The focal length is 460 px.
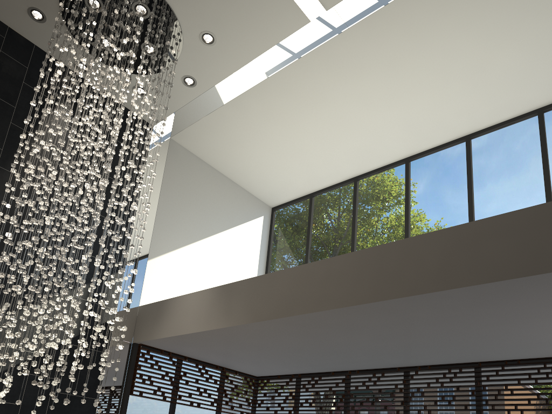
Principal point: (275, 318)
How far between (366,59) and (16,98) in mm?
3958

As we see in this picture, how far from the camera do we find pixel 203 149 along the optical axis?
705 centimetres

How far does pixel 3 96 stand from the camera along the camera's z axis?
5115mm

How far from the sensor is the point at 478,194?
234 inches

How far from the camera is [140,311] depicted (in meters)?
6.02

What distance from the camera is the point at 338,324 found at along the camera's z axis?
4.37m

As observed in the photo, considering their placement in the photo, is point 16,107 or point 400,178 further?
point 400,178

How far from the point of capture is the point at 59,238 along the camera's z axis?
3812 mm

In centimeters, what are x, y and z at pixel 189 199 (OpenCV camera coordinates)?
(-130, -180, 700)

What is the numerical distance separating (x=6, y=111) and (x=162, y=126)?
6.85 ft

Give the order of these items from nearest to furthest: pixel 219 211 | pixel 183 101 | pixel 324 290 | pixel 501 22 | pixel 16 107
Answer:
pixel 324 290 → pixel 501 22 → pixel 16 107 → pixel 183 101 → pixel 219 211

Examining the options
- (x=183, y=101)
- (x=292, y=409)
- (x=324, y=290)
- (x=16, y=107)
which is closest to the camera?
(x=324, y=290)

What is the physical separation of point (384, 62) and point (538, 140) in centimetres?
211

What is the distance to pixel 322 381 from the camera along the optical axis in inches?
264

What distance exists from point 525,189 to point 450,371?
7.75ft

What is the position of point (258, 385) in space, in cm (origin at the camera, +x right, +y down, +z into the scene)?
(-28, 106, 740)

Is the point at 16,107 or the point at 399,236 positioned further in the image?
the point at 399,236

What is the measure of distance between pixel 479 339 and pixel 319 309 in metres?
1.64

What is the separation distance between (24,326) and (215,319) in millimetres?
1834

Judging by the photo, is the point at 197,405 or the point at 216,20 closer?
the point at 216,20

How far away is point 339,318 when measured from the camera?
4215 millimetres

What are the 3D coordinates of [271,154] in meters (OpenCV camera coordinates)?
(-0.07, -2.48, 7.04)

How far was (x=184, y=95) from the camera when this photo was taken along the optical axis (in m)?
6.04
